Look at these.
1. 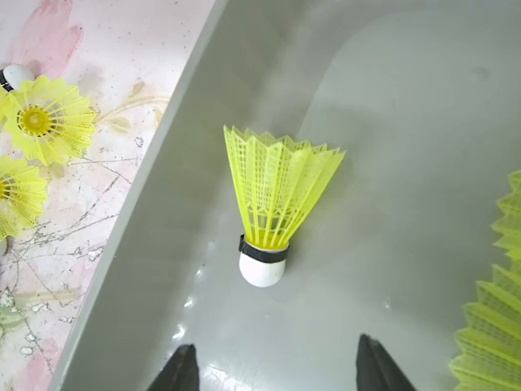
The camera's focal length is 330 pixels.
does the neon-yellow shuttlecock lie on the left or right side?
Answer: Left
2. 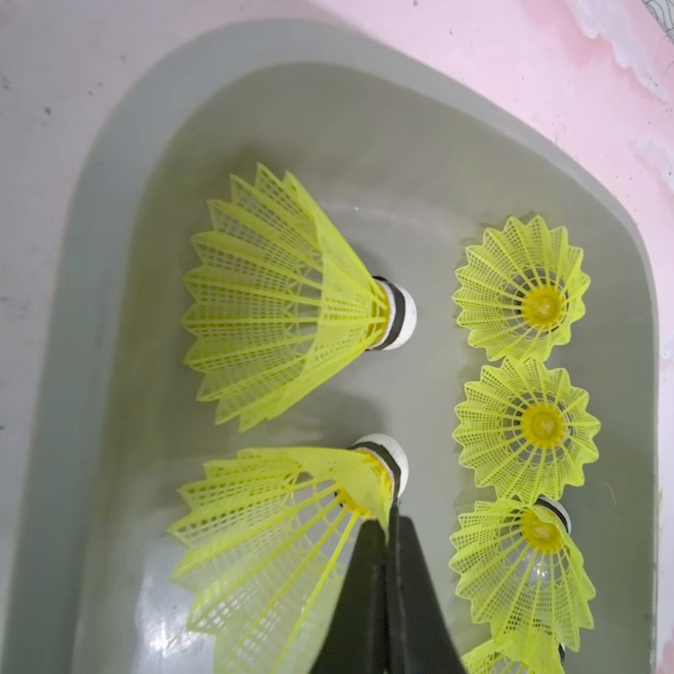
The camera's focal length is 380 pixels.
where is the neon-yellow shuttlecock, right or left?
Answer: Right
